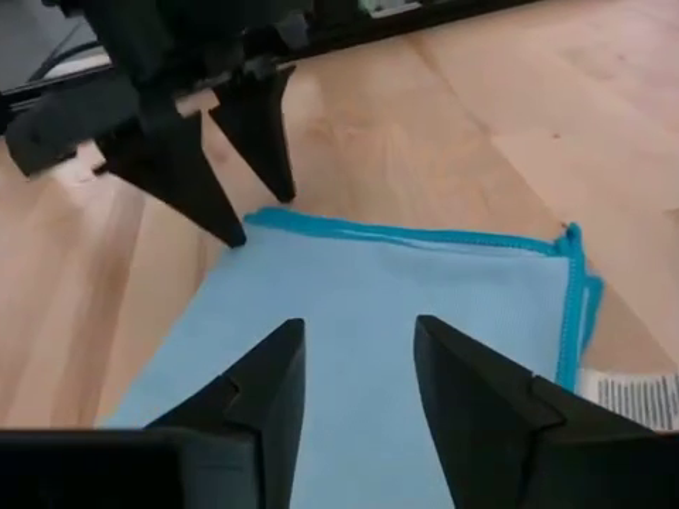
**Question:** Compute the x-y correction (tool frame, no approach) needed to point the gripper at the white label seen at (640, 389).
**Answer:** 0.108 meters right / 0.048 meters down

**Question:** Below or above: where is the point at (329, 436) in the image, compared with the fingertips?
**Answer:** Below

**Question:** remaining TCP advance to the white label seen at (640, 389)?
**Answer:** Approx. 0.042 meters

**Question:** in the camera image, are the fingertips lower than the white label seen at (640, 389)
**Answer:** No

